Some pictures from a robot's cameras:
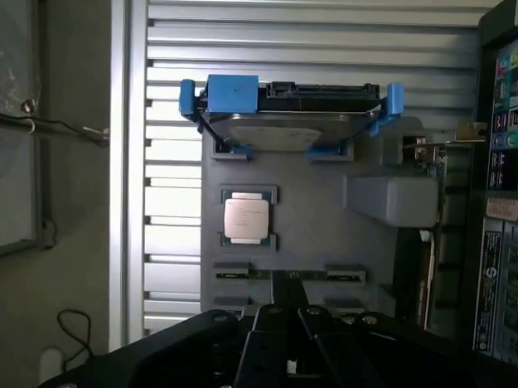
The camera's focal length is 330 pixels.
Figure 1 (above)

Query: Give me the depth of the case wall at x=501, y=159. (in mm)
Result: 291
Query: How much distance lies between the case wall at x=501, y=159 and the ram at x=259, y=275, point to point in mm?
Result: 248
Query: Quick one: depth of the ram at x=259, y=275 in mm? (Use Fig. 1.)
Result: 328
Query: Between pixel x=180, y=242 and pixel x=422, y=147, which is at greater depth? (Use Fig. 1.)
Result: pixel x=180, y=242
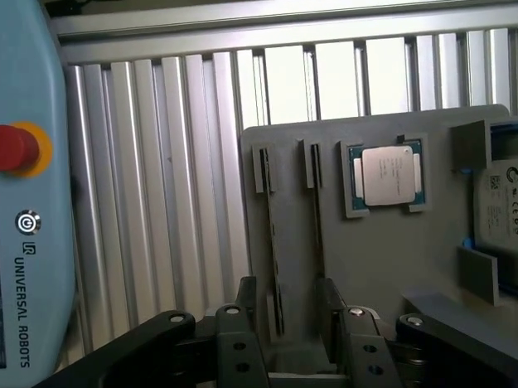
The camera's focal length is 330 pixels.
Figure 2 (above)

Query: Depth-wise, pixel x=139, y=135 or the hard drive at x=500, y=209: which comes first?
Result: hard drive at x=500, y=209
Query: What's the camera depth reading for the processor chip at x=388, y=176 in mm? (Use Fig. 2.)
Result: 237
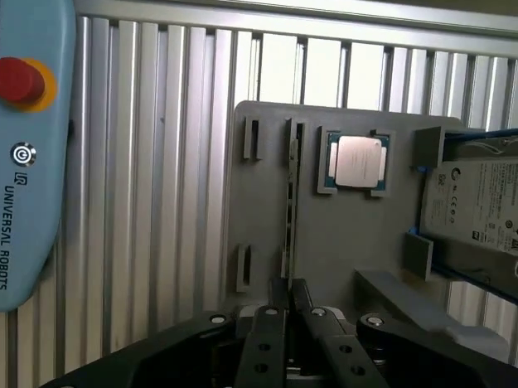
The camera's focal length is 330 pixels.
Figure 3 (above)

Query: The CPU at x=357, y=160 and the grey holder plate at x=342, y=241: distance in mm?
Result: 73
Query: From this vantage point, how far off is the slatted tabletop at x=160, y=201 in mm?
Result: 286
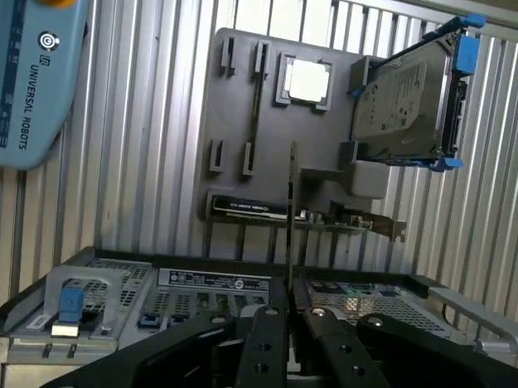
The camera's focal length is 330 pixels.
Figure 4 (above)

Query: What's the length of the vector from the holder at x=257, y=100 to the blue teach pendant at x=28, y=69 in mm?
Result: 221
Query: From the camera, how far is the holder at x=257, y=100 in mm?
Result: 366
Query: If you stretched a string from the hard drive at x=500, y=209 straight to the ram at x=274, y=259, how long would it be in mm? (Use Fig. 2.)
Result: 160
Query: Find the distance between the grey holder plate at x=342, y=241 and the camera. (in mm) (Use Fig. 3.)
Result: 293
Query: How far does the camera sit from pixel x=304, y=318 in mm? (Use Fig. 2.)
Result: 257
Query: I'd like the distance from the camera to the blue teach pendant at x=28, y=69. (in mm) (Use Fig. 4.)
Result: 297
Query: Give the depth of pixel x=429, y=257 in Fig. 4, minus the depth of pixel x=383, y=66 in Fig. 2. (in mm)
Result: 184
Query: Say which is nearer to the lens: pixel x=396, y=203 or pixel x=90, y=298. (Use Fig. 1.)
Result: pixel x=396, y=203
